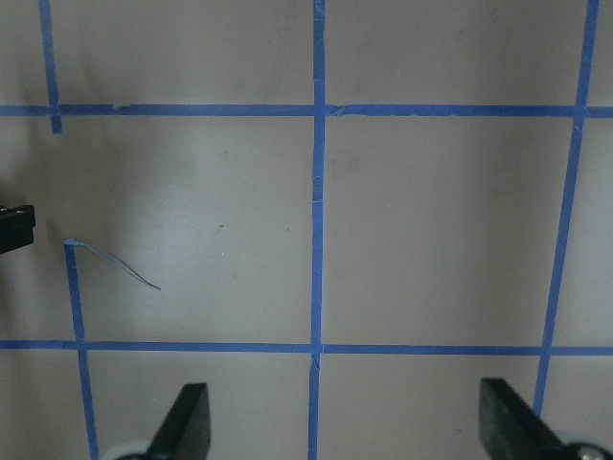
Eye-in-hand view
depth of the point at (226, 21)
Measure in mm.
Roughly 394 mm.

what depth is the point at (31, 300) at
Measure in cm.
Maybe 45.8 cm.

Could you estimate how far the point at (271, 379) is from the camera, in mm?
Looks like 475 mm.

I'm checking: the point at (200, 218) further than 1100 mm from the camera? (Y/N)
N

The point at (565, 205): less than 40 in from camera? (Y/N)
Y

